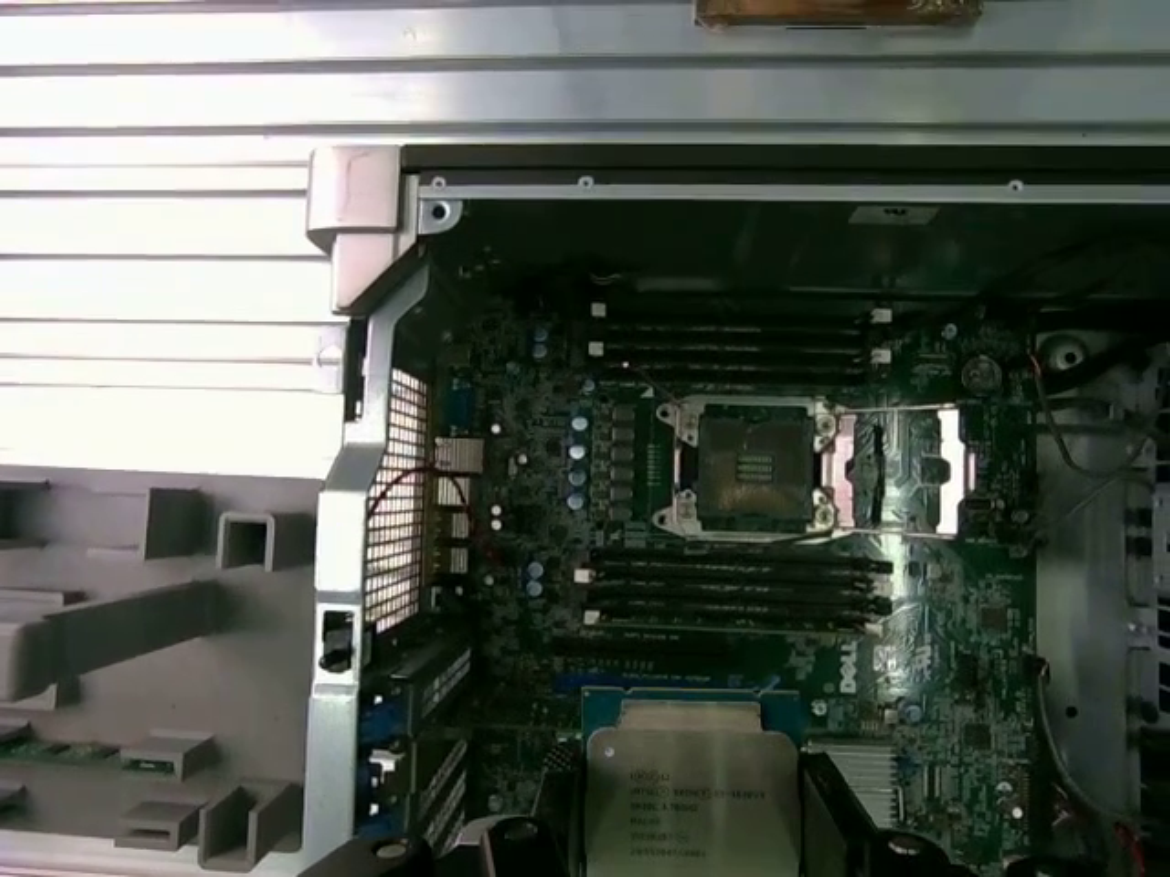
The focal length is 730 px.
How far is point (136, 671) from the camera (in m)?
0.41
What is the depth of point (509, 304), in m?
0.39
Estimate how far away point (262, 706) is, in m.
0.40
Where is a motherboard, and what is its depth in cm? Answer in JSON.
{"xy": [733, 492], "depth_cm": 37.2}
